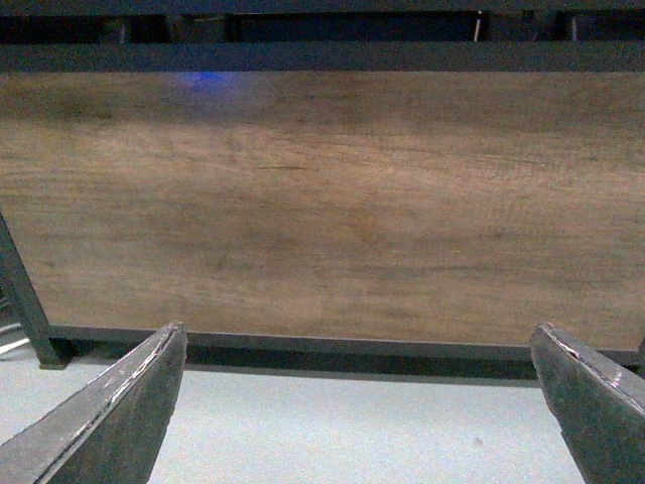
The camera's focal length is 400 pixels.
What depth does the camera see the wood panel at (324, 201) at?
A: 531 millimeters B: 1097 millimeters C: 257 millimeters
Answer:
A: 531 millimeters
Which is nearer to the camera, would you say: the surface at (599, 85) or the surface at (35, 211)?
A: the surface at (599, 85) B: the surface at (35, 211)
Answer:
A: the surface at (599, 85)
Give the depth of the surface at (59, 79) relative to the camera.
A: 470 millimeters B: 243 millimeters
Answer:
A: 470 millimeters
Quick one: the surface at (390, 118) or the surface at (123, 373), which is farther out from the camera?
A: the surface at (123, 373) B: the surface at (390, 118)
Answer:
B: the surface at (390, 118)
